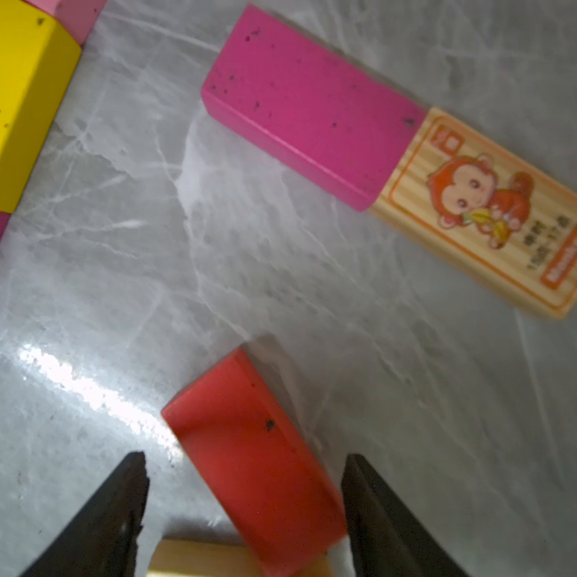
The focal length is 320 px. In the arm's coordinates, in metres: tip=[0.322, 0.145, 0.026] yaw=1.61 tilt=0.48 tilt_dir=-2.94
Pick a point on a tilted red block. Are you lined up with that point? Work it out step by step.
Tilted red block: at (251, 439)
Where the gripper would land: (246, 472)
Gap right in the image ≈ 0.001 m
Gap up in the image ≈ 0.009 m
Image right, in the arm's axes = (cos(yaw), sin(yaw)) = (cos(1.61), sin(1.61)) = (-0.039, 0.999)
Image up, in the arm's axes = (-sin(yaw), cos(yaw)) = (-0.999, -0.039)
Move = gap right × image right + gap up × image up = 0.001 × (-0.039, 0.999) + 0.009 × (-0.999, -0.039) = (-0.009, 0.001) m
Target = tip + move = (0.322, 0.145) + (-0.009, 0.001) = (0.313, 0.146) m
Distance to move = √((-0.009)² + 0.001²) = 0.009 m
Lined up (within 0.02 m)? 0.009 < 0.02, so yes
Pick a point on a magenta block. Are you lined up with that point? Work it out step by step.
Magenta block: at (307, 106)
Where the gripper would land: (246, 472)
Gap right in the image ≈ 0.017 m
Gap up in the image ≈ 0.099 m
Image right, in the arm's axes = (cos(yaw), sin(yaw)) = (cos(1.61), sin(1.61)) = (-0.039, 0.999)
Image up, in the arm's axes = (-sin(yaw), cos(yaw)) = (-0.999, -0.039)
Move = gap right × image right + gap up × image up = 0.017 × (-0.039, 0.999) + 0.099 × (-0.999, -0.039) = (-0.100, 0.013) m
Target = tip + move = (0.322, 0.145) + (-0.100, 0.013) = (0.222, 0.158) m
Distance to move = √((-0.100)² + 0.013²) = 0.101 m
Lined up (within 0.02 m)? 0.101 ≥ 0.02, so no
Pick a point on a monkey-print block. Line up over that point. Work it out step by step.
Monkey-print block: at (496, 210)
Where the gripper would land: (246, 472)
Gap right in the image ≈ 0.070 m
Gap up in the image ≈ 0.071 m
Image right, in the arm's axes = (cos(yaw), sin(yaw)) = (cos(1.61), sin(1.61)) = (-0.039, 0.999)
Image up, in the arm's axes = (-sin(yaw), cos(yaw)) = (-0.999, -0.039)
Move = gap right × image right + gap up × image up = 0.070 × (-0.039, 0.999) + 0.071 × (-0.999, -0.039) = (-0.074, 0.067) m
Target = tip + move = (0.322, 0.145) + (-0.074, 0.067) = (0.248, 0.212) m
Distance to move = √((-0.074)² + 0.067²) = 0.100 m
Lined up before moving (within 0.02 m)? 0.100 ≥ 0.02, so no
